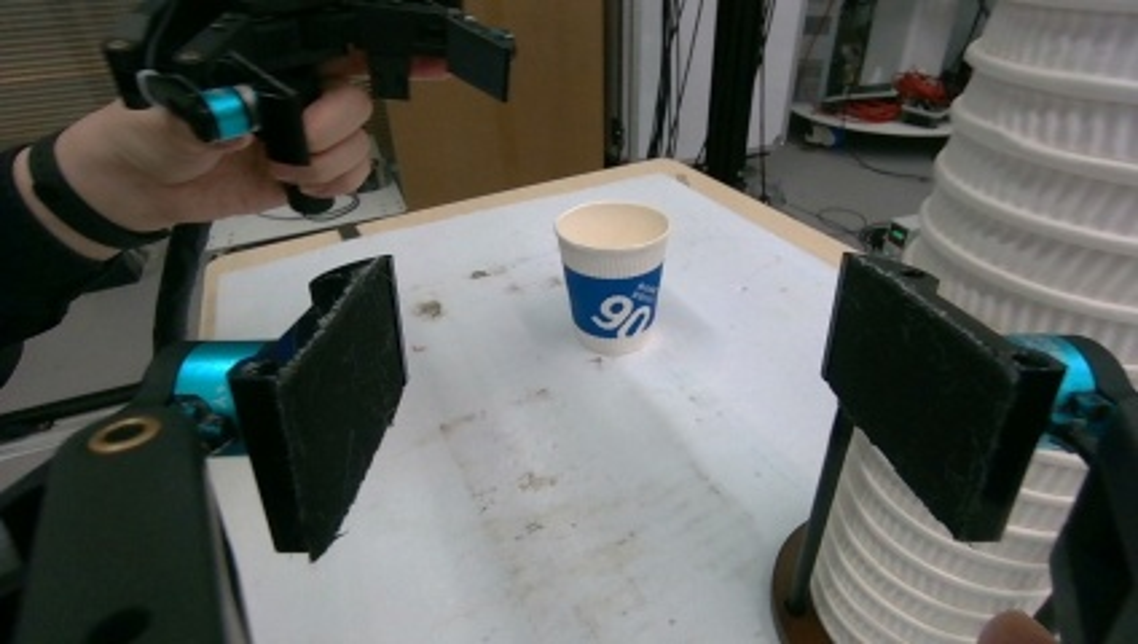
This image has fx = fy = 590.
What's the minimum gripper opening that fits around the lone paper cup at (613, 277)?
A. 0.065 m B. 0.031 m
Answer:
A
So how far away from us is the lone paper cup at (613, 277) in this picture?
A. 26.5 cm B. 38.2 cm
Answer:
B
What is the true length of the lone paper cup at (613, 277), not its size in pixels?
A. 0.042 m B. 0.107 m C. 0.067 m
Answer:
B
